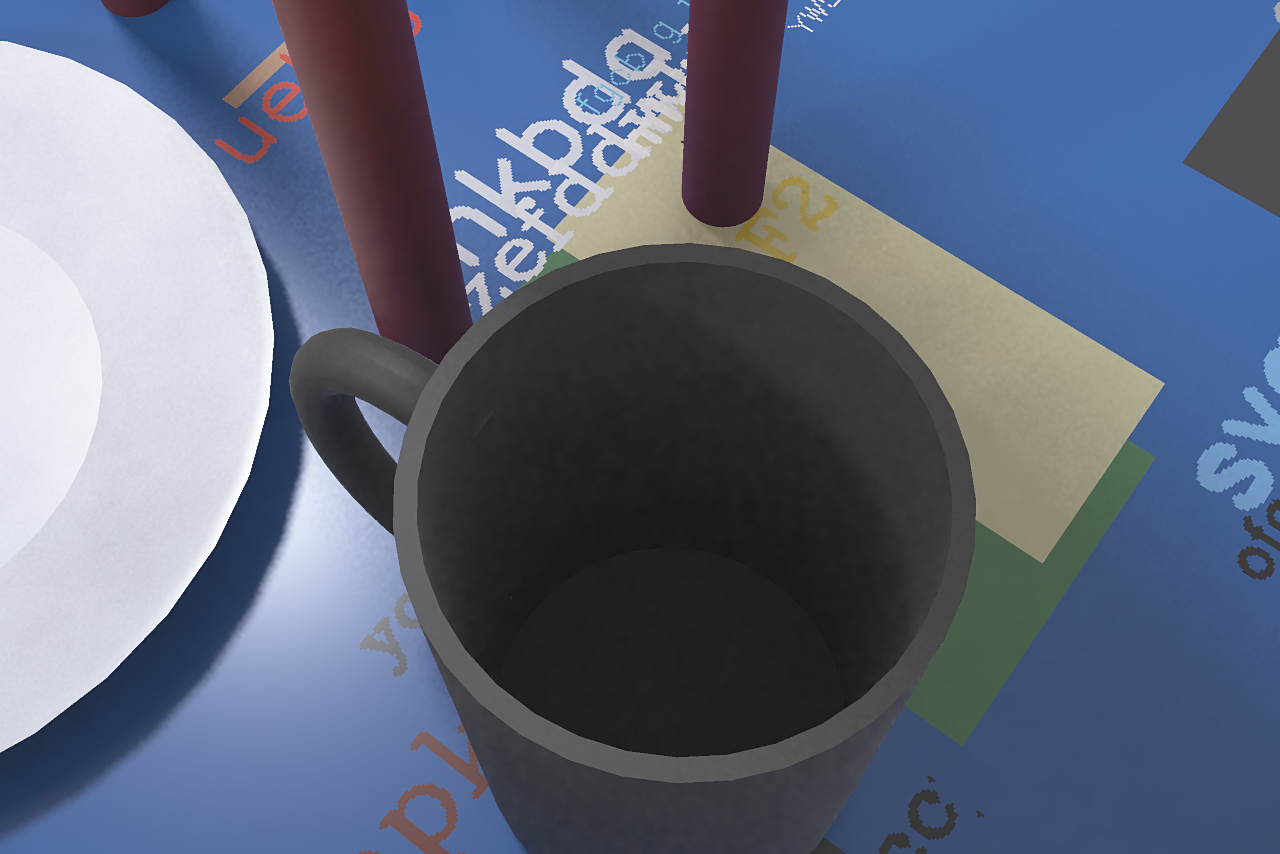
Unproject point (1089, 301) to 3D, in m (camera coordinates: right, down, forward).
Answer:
(0.099, -0.028, 0.333)

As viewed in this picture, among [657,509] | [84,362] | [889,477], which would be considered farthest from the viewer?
[84,362]

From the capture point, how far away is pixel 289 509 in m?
0.31

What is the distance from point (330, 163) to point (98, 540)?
0.10 meters

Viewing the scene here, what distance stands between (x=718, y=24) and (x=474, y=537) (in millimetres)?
110

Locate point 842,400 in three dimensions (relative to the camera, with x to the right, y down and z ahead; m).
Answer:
(0.030, -0.004, 0.220)

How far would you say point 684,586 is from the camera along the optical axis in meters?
0.30

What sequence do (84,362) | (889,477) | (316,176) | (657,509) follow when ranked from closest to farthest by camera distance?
(889,477)
(657,509)
(84,362)
(316,176)

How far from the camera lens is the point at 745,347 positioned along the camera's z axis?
8.81 inches

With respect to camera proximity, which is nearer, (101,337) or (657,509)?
(657,509)

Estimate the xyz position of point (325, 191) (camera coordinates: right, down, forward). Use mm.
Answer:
(-72, -54, 345)

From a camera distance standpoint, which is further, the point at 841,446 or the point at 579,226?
the point at 579,226

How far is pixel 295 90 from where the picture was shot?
0.36 m

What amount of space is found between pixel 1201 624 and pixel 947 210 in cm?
10.7

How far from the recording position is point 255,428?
0.30 m

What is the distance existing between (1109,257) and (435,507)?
0.636 feet

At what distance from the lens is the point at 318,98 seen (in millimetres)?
226

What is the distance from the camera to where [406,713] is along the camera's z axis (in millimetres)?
294

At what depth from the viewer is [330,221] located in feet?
1.12

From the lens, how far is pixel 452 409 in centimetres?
20.1

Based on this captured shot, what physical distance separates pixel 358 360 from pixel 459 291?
0.242 feet

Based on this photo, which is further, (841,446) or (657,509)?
(657,509)

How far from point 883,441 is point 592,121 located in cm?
16.3
